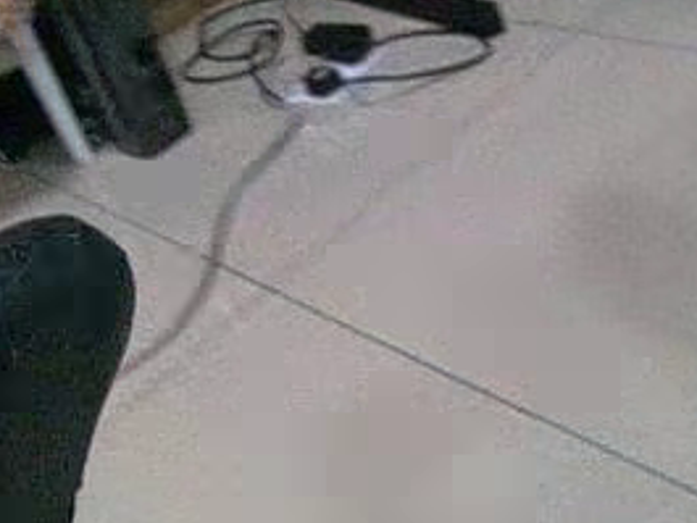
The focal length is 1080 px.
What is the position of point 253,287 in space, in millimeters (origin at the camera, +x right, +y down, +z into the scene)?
(-93, 25, 1084)

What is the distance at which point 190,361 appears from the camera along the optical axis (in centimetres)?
102.9

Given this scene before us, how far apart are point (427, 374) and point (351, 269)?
17.5 centimetres

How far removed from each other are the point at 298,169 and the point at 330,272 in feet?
0.660

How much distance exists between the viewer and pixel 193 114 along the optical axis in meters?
1.407

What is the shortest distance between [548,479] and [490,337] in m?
0.158

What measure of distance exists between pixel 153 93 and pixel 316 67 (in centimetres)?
20.8

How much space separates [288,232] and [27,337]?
1062 millimetres

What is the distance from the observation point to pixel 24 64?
127.6 centimetres

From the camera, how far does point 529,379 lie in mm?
890

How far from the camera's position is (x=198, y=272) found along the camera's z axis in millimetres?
1136

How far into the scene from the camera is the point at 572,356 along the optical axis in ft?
2.931

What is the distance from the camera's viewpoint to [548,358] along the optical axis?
0.899m

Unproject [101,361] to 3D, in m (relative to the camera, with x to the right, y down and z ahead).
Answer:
(-0.021, 0.008, 0.094)

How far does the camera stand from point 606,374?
2.852 feet

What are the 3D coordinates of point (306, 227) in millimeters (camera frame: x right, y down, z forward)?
(-43, -37, 1139)

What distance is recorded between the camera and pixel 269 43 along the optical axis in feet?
4.911
